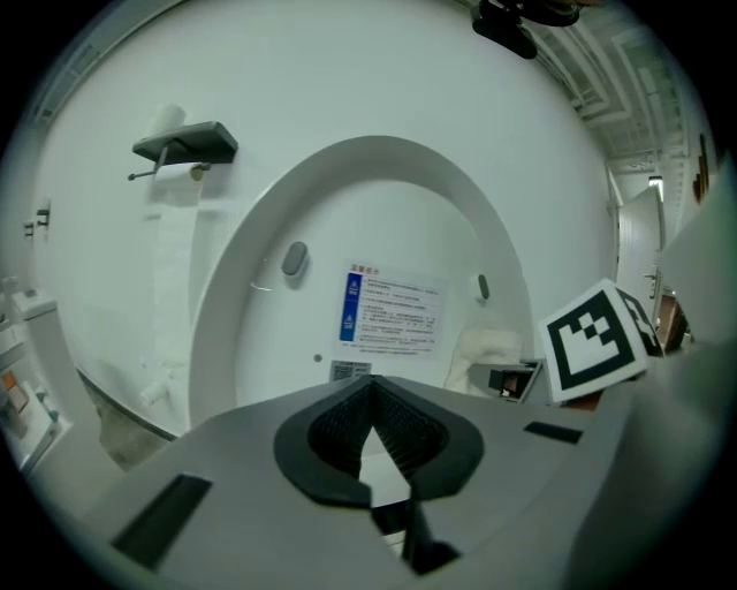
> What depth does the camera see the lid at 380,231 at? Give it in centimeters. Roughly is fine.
21 cm.
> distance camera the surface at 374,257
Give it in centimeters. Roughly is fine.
21 cm.
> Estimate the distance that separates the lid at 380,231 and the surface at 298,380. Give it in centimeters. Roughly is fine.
20 cm.
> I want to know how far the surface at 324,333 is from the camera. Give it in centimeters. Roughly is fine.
19 cm.
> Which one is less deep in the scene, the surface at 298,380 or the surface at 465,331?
The surface at 298,380.
